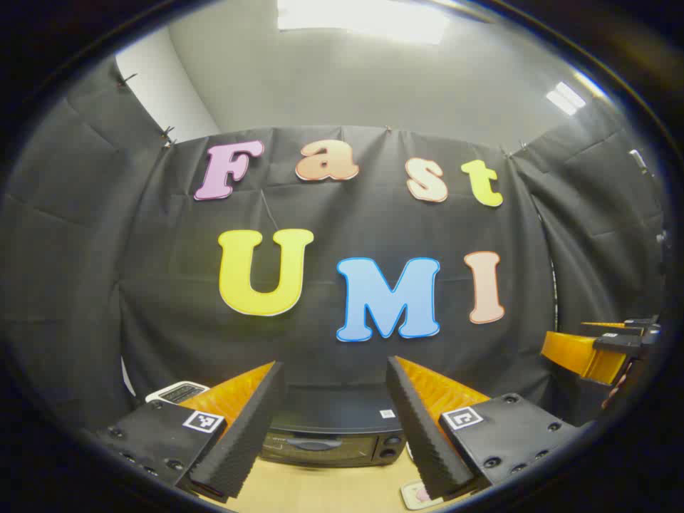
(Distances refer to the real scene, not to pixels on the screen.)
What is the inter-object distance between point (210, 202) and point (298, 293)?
54.9cm

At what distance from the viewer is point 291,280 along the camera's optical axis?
72.4 cm

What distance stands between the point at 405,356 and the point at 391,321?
154 mm

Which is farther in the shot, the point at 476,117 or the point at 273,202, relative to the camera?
the point at 476,117

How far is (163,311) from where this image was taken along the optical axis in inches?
26.28

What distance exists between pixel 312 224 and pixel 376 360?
0.57 m

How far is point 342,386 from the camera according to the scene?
0.66m

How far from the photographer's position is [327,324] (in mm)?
705

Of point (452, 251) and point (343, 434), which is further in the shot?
point (452, 251)

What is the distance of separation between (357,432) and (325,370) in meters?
0.34

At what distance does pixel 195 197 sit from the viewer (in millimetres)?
796

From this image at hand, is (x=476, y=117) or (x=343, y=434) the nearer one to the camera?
(x=343, y=434)

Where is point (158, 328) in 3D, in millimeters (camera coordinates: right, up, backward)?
(-731, -322, -648)

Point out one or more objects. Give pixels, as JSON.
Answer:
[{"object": "black electric oven", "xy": [330, 436]}]

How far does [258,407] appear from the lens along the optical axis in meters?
0.08

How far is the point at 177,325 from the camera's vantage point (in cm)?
66.2

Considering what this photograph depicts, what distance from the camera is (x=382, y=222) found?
0.79 metres

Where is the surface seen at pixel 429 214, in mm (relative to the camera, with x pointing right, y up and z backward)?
(332, 179, -800)
